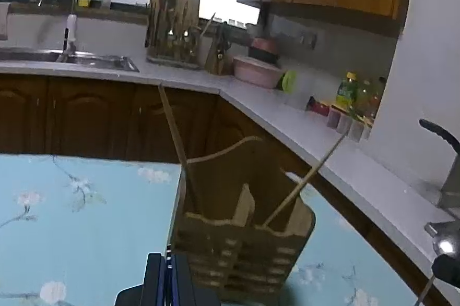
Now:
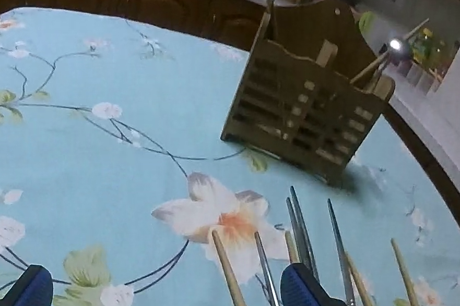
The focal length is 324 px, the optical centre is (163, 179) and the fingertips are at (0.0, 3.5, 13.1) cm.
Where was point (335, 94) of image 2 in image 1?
[257, 244]
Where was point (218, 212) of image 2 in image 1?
out of view
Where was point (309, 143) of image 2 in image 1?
[241, 285]
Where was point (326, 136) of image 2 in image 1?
[256, 276]
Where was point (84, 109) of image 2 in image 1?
[33, 295]
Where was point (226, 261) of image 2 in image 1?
out of view
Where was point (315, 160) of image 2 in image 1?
[249, 294]
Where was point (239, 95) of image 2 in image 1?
[172, 247]
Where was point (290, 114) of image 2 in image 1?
[218, 266]
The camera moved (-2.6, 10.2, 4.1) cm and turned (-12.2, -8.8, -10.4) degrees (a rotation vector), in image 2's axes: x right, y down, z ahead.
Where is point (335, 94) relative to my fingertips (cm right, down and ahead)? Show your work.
Same point in image 1: (257, 244)
Lens distortion: too large to triangulate
Depth by eye ≈ 26.9 cm
Right of the camera ≈ 16.4 cm
Down from the camera ≈ -8.2 cm
Offset = (right, down, depth) − fingertips = (16.4, -8.2, 26.9) − (0.0, 3.5, 13.1) = (16.4, -11.7, 13.8) cm
Would closing now pinch that exact spot? no
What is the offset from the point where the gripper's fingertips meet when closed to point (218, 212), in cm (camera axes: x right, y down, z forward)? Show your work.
Same point in image 1: out of view, so can't triangulate
Depth by eye ≈ 25.6 cm
Right of the camera = (x − centre x) × depth / focal length = (218 − 163) × 25.6 / 324 = 4.3 cm
Down from the camera = (y − centre y) × depth / focal length = (212 − 179) × 25.6 / 324 = 2.6 cm
Offset = (right, down, depth) − fingertips = (4.3, 2.6, 25.6) − (0.0, 3.5, 13.1) = (4.3, -0.9, 12.5) cm
Would closing now pinch that exact spot? no
